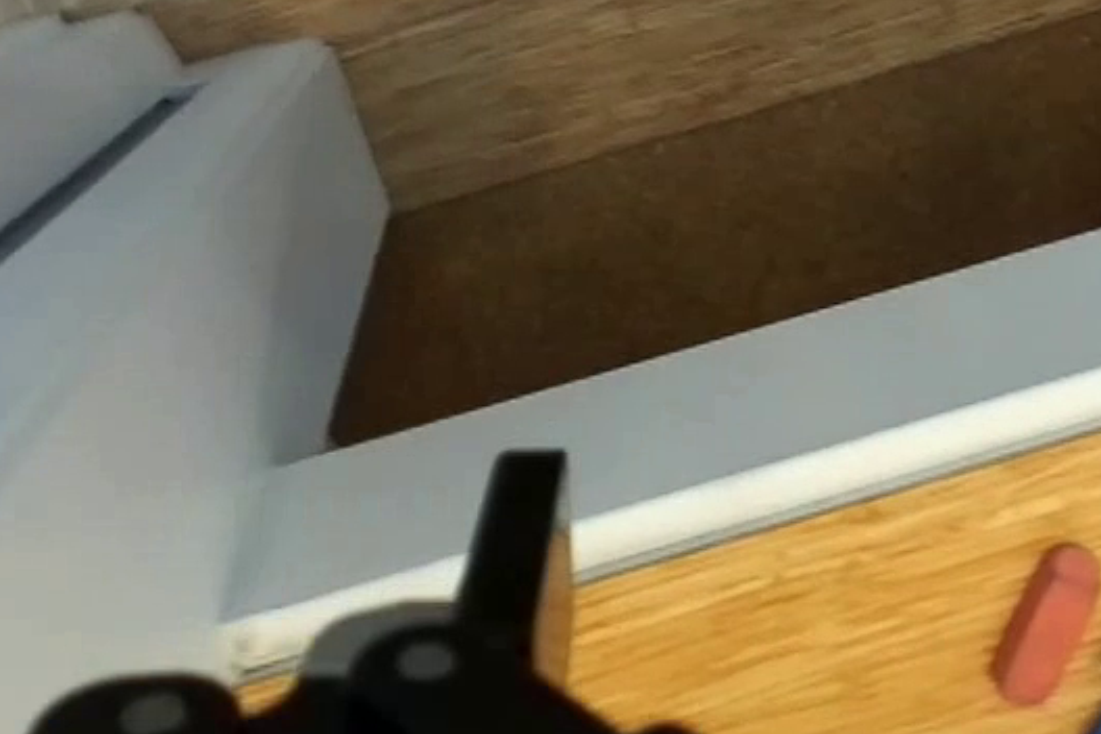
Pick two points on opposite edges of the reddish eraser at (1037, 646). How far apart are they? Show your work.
Actual size ≈ 6.0 cm
Edges: (1009, 704), (1087, 549)
Apparent size = √((1087 - 1009)² + (704 - 549)²) = 174 px
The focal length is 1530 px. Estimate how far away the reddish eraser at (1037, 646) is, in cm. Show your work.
Depth = focal length × actual size / apparent size = 1530 × 6.0 / 174 = 52.8 cm
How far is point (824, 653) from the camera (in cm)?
52.4
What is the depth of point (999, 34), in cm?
123.1
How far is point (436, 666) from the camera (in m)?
0.115
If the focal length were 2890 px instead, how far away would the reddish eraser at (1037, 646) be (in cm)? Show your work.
Depth = focal length × actual size / apparent size = 2890 × 6.0 / 174 = 99.7 cm
